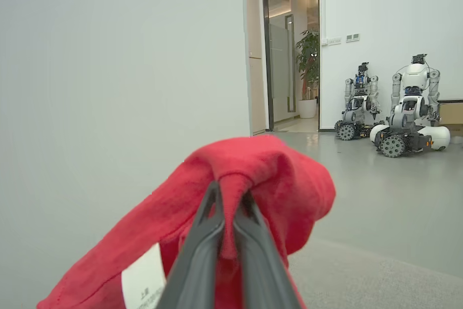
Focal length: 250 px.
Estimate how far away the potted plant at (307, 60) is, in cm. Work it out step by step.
Actual span ≈ 150.1 cm
Edge pixels: (307, 30), (307, 117)
Apparent span = 117 - 30 = 87 px
Depth = focal length · actual span / apparent span = 250 · 150.1 / 87 = 431.3 cm
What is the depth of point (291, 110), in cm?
487.2
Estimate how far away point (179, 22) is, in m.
0.73
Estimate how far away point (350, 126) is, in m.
3.26
